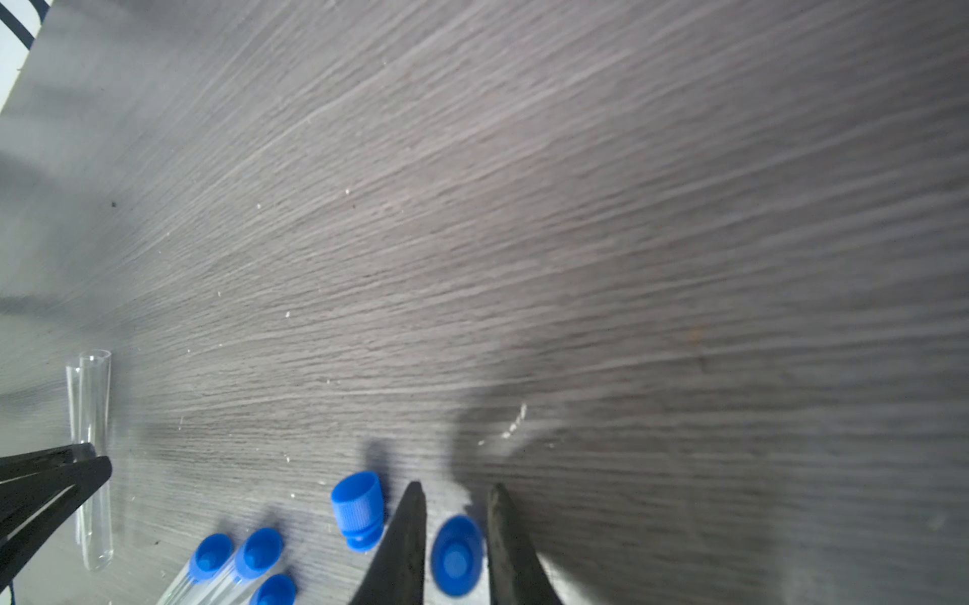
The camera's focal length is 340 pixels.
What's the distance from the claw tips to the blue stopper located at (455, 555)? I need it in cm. 1.3
